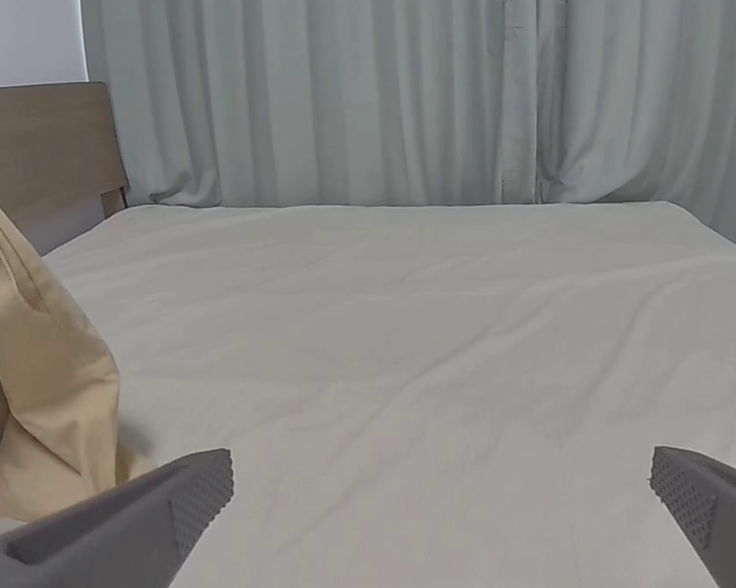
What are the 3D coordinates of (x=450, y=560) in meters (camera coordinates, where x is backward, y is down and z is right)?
(-0.364, 0.233, 0.064)

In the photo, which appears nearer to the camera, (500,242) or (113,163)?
(500,242)

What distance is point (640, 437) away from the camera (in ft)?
1.453

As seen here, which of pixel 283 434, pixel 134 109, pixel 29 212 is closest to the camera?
pixel 283 434

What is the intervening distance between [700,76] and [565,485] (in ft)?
4.446

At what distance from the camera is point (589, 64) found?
1.135 metres

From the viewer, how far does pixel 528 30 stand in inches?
43.78

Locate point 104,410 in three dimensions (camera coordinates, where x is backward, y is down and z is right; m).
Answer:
(-0.448, 0.126, -0.277)

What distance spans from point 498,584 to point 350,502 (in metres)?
0.163

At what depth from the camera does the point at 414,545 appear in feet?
1.262

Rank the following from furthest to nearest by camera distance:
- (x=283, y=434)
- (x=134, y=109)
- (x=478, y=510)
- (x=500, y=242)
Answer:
(x=134, y=109)
(x=500, y=242)
(x=283, y=434)
(x=478, y=510)

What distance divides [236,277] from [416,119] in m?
0.769

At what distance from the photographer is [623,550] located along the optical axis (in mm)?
333

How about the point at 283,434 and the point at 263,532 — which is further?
the point at 283,434

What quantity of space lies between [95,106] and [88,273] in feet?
2.473

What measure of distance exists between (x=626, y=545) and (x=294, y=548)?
0.295 meters

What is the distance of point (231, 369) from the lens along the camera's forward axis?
2.189ft

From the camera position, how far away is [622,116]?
3.850 feet

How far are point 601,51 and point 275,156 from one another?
110.3 cm

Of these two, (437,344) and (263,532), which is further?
(437,344)

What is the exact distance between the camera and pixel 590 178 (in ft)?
4.204

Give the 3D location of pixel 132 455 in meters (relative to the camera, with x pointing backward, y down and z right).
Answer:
(-0.506, 0.193, -0.278)

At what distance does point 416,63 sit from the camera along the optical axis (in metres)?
1.276
